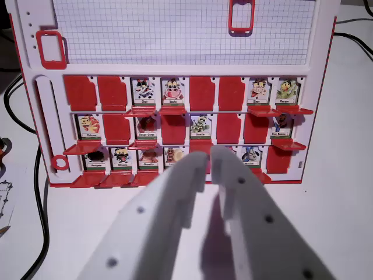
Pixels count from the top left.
(1) Taking depth into account, what's the distance between the white table seen at [338, 221] and the spot at [195, 260]? Round it. Say it as you would aloud.
Solution: seven inches
(2) Taking depth into account, what's the distance between the gridded white panel seen at [174, 31] and the red-and-white flap board seen at [34, 117]? Round it. Say it as you would aloud.
Solution: seven inches
(3) Taking depth into account, what's the distance between the spot at [314, 58] and the spot at [293, 138]? Round it. Say it as you would aloud.
Solution: three inches
(4) Taking depth into account, what's the distance between the spot at [352, 12] and the spot at [199, 243]? Round it. Say it as you would aloud.
Solution: twenty-two inches
